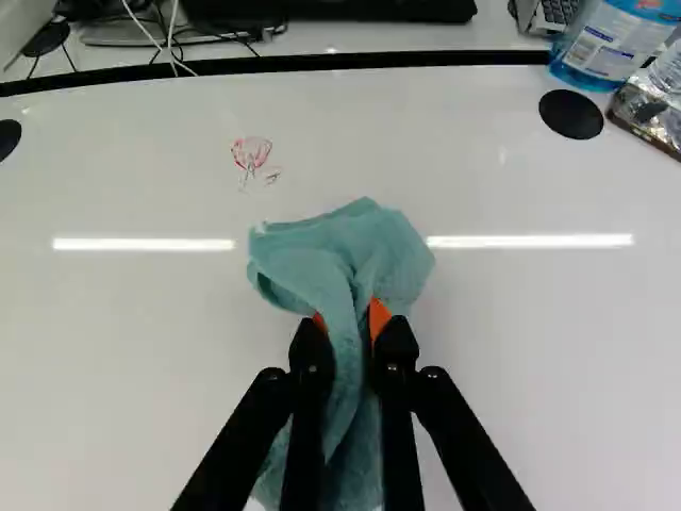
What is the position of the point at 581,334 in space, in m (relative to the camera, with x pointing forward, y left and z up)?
(0.260, -0.240, -0.073)

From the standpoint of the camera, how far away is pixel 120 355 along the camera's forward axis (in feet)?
0.84

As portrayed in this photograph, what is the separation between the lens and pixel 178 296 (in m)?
0.27

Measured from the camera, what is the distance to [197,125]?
34.4 cm

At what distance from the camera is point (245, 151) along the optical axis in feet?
1.09

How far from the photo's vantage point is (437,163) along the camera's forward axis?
32.4 centimetres

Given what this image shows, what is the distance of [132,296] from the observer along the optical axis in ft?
0.90

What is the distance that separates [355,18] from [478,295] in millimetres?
459

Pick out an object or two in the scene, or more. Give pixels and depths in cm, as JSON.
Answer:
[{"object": "towel", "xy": [367, 243], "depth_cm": 16.5}, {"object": "glossy table", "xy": [128, 373], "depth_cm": 25.0}]

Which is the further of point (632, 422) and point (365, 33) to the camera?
point (365, 33)

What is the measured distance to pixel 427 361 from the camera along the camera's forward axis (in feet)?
0.83

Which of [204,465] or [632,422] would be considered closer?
[204,465]

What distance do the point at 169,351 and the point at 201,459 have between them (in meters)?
0.10

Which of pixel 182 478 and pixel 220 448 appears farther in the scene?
pixel 182 478

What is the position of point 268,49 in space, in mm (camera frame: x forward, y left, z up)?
(381, 124, 328)

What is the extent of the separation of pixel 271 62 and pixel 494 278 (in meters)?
0.44

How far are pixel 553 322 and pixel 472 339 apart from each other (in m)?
0.09

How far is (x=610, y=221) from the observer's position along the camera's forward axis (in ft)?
0.98
